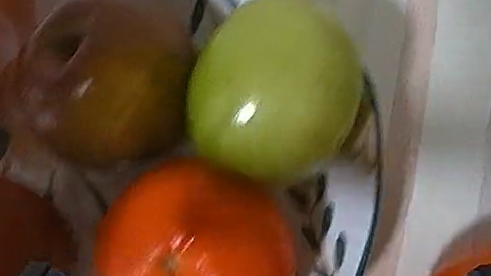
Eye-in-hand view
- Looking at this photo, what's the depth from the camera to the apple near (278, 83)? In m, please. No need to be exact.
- Maybe 0.16 metres.
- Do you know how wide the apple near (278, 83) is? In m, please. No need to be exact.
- Maybe 0.05 metres.
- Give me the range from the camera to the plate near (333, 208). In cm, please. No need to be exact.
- Close to 19 centimetres.
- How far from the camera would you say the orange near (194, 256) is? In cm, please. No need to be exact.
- Estimated at 16 centimetres.
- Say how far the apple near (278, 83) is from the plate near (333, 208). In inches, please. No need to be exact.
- It comes to 2 inches.
